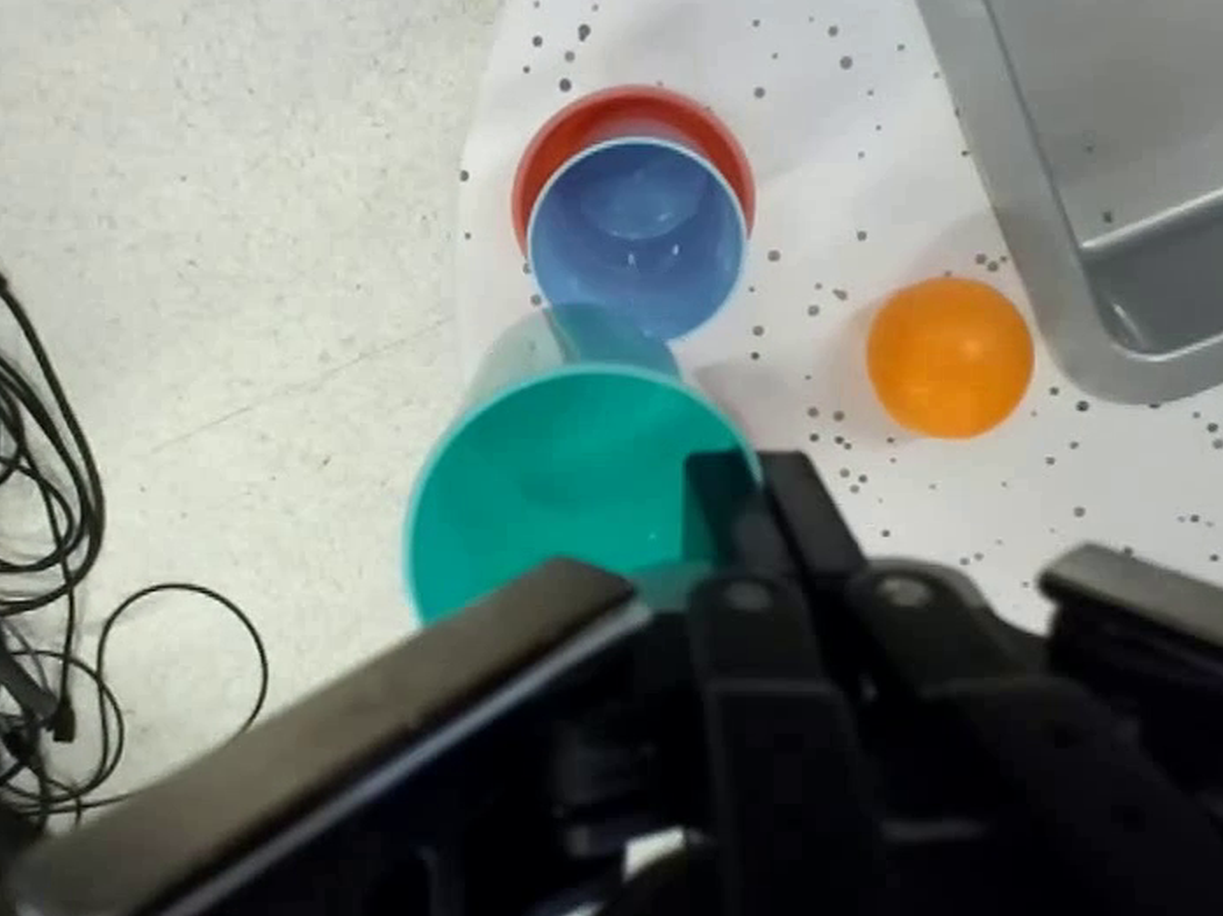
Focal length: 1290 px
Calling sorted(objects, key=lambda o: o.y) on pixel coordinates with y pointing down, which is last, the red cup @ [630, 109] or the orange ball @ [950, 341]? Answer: the orange ball
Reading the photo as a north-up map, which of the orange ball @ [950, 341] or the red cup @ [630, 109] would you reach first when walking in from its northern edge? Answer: the red cup
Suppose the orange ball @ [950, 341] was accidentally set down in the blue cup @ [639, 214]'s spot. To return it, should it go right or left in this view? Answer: right
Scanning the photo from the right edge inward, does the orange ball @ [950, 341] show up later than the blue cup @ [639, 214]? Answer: no
